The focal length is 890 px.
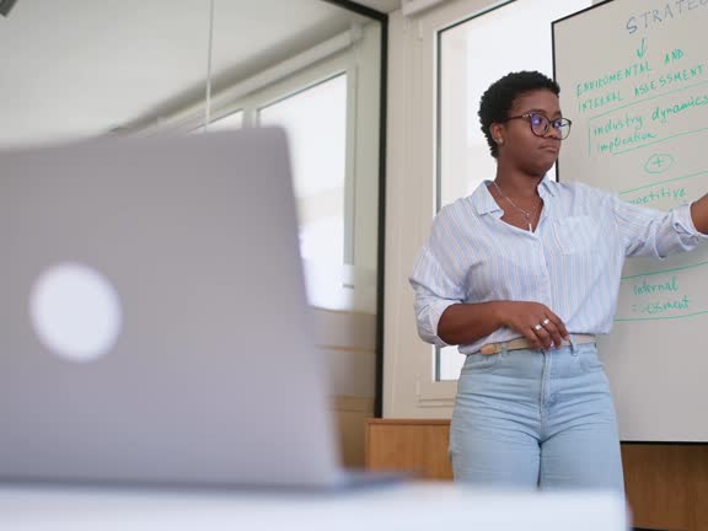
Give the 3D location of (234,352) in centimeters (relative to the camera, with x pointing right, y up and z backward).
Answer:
(-7, -5, -54)

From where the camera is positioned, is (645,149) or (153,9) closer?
(645,149)

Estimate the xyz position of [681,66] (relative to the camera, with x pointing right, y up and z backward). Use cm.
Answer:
(81, 49, -221)

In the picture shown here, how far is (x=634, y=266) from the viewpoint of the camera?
2201mm

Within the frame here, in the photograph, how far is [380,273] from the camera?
12.6ft

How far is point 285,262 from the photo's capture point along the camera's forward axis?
526 mm

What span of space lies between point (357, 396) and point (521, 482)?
1.99m

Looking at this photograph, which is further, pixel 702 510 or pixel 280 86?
pixel 280 86

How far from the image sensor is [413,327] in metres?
3.67

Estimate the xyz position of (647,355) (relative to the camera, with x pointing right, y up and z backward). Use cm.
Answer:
(71, -22, -216)

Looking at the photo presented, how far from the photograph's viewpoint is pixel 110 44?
3.42 meters

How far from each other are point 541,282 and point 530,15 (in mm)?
1884

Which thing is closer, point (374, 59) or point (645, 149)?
point (645, 149)

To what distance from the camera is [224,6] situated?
371 centimetres

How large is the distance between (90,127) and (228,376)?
2.96 meters

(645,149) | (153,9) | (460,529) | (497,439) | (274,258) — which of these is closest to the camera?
(460,529)

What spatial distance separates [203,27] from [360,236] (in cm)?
109

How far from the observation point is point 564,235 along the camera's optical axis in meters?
1.93

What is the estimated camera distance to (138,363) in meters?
0.57

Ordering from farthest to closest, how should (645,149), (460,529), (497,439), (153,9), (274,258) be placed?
(153,9) → (645,149) → (497,439) → (274,258) → (460,529)

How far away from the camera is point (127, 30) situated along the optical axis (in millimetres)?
3469

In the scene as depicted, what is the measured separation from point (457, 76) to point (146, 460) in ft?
11.1

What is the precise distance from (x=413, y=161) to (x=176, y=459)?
3295 mm
